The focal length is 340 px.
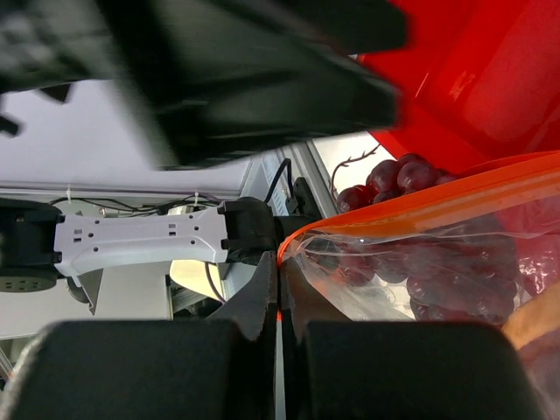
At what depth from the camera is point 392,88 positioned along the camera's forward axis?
0.348 ft

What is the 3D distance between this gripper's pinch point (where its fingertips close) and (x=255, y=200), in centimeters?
33.1

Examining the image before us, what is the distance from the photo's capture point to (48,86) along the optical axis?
0.172 meters

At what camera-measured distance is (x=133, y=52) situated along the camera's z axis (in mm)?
104

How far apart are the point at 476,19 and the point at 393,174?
0.651 feet

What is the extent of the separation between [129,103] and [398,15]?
0.123 meters

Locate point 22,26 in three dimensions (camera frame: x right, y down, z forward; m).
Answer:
(-0.106, -0.076, 0.137)

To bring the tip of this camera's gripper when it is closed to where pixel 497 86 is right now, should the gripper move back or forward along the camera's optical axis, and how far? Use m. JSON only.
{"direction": "forward", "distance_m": 0.126}

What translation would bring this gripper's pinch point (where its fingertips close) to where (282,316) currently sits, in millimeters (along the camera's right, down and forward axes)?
(1, 5, -67)

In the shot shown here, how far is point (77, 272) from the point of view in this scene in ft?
1.311

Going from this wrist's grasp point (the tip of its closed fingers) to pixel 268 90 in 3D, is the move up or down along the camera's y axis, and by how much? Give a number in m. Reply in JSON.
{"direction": "up", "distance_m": 0.060}

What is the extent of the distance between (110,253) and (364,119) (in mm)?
377

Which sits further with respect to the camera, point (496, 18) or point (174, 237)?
point (174, 237)

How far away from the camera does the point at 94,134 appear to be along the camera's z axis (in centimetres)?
62.1

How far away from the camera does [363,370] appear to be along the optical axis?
3.1 cm

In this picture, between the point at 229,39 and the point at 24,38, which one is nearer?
the point at 229,39

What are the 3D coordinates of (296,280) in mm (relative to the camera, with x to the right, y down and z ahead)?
(4, 21, 107)

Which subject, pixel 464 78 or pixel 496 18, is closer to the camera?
pixel 496 18

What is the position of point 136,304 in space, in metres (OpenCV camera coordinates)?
(-0.937, 0.574, 2.164)

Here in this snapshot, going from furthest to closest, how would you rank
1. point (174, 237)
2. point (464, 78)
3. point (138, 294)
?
point (138, 294)
point (174, 237)
point (464, 78)

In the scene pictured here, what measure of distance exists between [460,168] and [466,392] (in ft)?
0.879

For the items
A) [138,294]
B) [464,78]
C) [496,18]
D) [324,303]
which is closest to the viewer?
[324,303]

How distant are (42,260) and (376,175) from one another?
0.367 metres

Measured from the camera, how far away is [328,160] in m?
0.510

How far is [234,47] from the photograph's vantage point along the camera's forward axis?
10.5 centimetres

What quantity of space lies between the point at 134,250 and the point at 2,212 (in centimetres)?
14.4

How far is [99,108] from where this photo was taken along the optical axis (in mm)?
584
